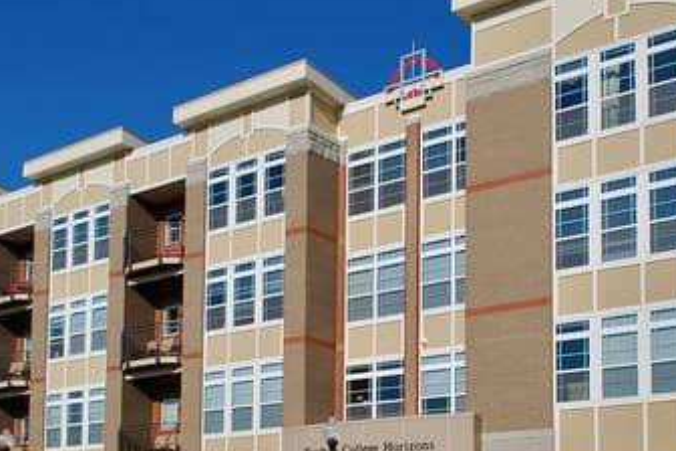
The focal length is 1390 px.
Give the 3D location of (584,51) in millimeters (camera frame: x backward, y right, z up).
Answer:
(-33485, 5991, 4239)

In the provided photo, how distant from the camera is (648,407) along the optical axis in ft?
99.9

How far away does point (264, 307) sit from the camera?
4021 cm

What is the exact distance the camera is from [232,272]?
136 ft

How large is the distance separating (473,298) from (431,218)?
3.48 m

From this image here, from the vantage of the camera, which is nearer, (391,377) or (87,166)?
(391,377)

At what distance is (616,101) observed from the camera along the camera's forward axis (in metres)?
32.7

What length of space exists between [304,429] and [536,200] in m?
9.22

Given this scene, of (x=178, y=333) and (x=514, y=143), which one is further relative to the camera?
(x=178, y=333)

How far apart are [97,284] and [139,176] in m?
4.11

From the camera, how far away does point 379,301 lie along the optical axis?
127 ft

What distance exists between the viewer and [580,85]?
33.5 meters

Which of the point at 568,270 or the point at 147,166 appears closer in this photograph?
the point at 568,270

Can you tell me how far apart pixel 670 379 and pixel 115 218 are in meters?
22.0

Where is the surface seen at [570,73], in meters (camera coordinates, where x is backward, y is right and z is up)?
(-33.75, 5.69, 3.73)

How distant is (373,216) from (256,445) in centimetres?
730

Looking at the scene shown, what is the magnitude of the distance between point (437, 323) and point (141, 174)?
13.5m

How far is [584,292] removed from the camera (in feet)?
106

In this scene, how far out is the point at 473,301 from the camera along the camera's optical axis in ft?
114

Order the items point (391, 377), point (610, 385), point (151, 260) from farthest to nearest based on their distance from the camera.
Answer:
point (151, 260) → point (391, 377) → point (610, 385)

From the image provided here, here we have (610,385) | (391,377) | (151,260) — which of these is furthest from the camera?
(151,260)

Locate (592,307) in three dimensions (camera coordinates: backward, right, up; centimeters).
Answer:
(-3203, 594, -190)

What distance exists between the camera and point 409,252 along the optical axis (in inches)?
1485
